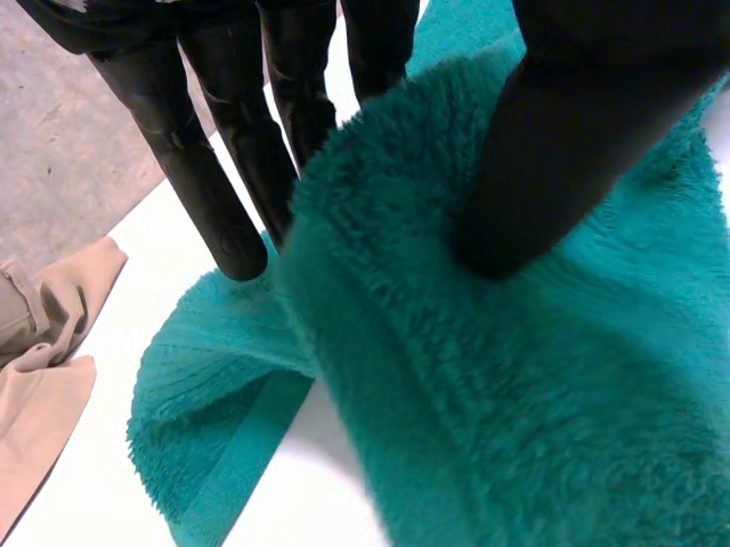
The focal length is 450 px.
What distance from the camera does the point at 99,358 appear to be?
326 millimetres

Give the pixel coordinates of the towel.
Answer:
(514, 398)

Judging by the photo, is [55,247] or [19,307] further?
[55,247]

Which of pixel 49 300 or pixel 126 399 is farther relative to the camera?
pixel 49 300

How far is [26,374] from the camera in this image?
0.271 m

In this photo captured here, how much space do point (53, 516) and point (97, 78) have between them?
0.534 metres

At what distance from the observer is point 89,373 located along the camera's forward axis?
0.311 metres

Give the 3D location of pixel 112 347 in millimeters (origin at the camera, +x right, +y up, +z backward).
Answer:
(-187, -51, -327)

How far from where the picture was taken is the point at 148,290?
0.363 metres

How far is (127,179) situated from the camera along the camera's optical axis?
2.008 feet

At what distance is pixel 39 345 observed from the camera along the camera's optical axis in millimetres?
311

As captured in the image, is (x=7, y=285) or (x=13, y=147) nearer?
(x=7, y=285)

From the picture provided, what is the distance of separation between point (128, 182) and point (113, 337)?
1.163ft

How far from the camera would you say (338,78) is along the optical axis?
0.474 meters

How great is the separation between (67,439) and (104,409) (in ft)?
0.091

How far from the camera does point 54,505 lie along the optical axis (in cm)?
23.7

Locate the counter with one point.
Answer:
(308, 489)

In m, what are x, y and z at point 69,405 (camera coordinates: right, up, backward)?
(-0.190, -0.082, -0.284)

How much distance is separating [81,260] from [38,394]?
0.186 m
